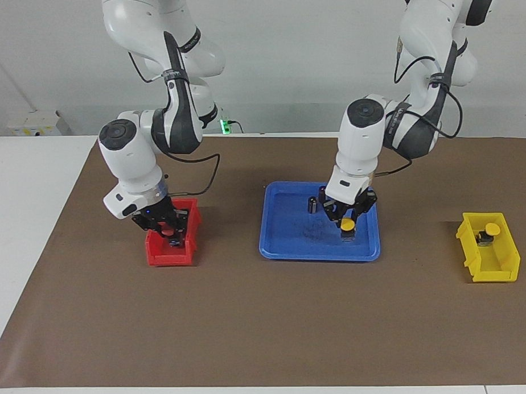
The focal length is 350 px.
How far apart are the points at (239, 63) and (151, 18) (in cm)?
100.9
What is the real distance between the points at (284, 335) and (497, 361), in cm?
50.7
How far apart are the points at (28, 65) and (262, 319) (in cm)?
172.0
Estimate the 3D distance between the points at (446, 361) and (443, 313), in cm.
11.7
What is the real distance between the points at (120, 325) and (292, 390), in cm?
44.8
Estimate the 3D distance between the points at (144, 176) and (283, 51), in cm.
116.4
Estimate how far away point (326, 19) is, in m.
1.529
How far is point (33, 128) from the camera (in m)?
1.850
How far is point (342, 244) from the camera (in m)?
0.993
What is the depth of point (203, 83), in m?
1.213
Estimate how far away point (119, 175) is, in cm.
68.8
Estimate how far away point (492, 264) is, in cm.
96.1
